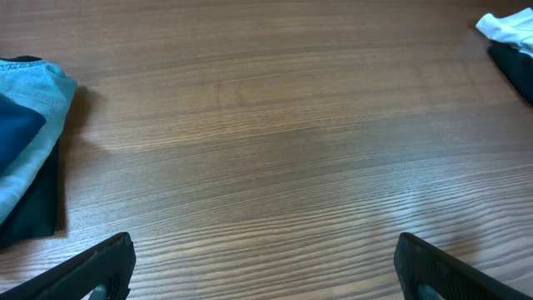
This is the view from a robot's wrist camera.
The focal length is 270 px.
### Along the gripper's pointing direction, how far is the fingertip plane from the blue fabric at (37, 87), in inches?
10.0

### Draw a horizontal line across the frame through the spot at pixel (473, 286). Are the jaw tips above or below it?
above

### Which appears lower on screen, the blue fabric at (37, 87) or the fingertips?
the fingertips

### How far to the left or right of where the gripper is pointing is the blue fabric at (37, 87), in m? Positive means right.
-0.278

